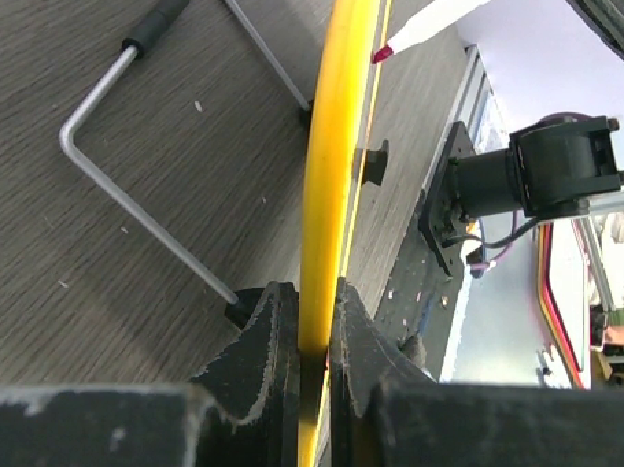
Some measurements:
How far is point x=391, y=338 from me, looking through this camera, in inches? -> 15.6 in
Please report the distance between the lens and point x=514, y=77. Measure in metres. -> 0.754 m
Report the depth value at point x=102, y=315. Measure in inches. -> 8.1 in
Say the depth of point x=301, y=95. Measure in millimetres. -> 352 mm
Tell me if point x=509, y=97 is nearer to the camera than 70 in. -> yes
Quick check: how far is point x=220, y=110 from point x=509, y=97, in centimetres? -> 61.4 cm
